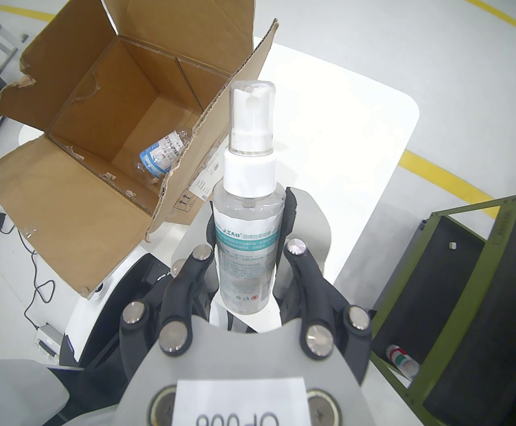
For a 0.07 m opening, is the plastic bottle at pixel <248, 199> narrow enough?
Yes
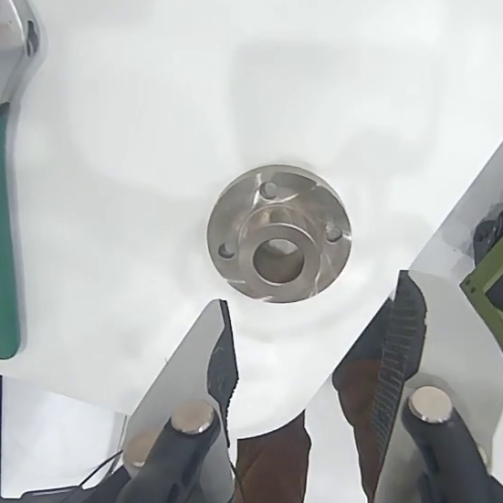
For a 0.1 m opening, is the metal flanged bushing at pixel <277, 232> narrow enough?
Yes
